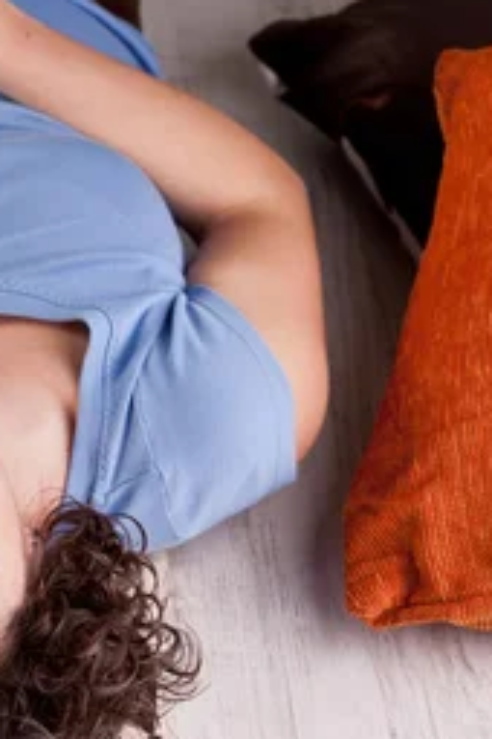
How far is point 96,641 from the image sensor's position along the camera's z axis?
148 cm

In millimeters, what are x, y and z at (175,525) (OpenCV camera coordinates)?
(-53, 116, 1661)

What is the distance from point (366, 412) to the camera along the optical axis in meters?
1.94

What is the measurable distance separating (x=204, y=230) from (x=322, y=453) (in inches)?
8.5

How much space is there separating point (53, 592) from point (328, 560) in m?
0.36

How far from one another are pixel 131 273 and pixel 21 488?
8.3 inches

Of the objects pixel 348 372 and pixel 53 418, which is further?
pixel 348 372

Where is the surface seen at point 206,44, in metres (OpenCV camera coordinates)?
(-0.04, -0.34, 2.36)

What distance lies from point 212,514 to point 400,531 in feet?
0.47

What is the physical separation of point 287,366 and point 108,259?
6.2 inches

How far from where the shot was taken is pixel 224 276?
1.75 meters

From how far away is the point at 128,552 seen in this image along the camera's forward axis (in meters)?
1.58

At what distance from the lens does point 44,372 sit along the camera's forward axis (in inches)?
63.9

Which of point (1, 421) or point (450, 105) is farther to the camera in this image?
point (450, 105)

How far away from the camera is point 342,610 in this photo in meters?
1.76

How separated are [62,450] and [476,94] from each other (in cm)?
53

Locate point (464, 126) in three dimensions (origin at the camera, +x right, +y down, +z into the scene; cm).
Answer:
(18, -20, 189)

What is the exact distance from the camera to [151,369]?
1633mm

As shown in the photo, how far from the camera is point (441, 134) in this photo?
2024 mm

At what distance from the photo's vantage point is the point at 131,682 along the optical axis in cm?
152
